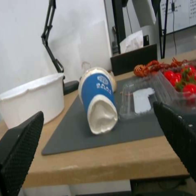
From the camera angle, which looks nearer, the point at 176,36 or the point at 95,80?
the point at 95,80

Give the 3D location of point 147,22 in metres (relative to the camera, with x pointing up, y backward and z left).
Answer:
(0.570, -1.373, -0.490)

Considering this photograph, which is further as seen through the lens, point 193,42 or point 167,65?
point 193,42

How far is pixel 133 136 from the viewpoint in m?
0.238

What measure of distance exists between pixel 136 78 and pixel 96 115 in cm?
36.4

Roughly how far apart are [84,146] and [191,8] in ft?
9.425

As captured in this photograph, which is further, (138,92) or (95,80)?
(138,92)

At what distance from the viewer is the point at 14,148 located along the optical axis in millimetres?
72

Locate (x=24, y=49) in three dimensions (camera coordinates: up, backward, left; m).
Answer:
(0.251, -0.865, 0.500)

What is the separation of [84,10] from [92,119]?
26.34 inches

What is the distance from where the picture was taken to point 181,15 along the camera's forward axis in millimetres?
2368

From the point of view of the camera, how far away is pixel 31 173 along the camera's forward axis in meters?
0.222

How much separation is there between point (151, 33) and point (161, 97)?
2581 mm

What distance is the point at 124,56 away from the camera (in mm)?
695

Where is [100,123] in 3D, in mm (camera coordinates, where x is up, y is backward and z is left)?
(-36, -260, -5)

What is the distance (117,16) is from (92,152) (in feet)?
2.728

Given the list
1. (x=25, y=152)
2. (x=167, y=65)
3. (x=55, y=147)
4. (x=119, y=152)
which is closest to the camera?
(x=25, y=152)

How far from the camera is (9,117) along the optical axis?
355 millimetres

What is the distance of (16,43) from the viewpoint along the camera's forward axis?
2.828ft

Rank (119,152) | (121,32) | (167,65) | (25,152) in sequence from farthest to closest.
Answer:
(121,32) → (167,65) → (119,152) → (25,152)

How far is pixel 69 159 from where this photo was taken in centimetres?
22.9

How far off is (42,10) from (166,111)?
90.7 cm

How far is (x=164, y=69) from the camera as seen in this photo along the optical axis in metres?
0.490
